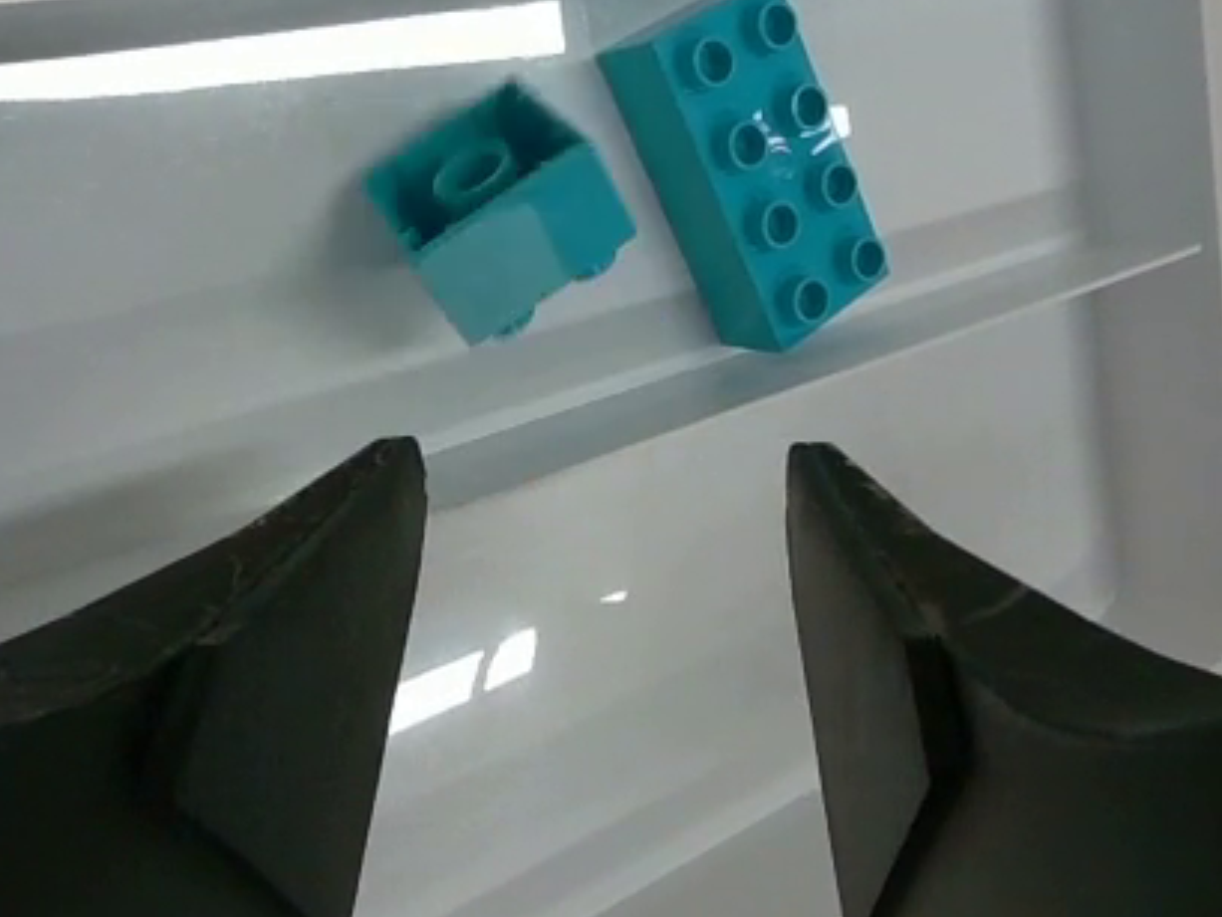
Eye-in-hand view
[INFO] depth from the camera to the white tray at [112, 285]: 7 in
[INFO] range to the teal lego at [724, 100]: 8 in
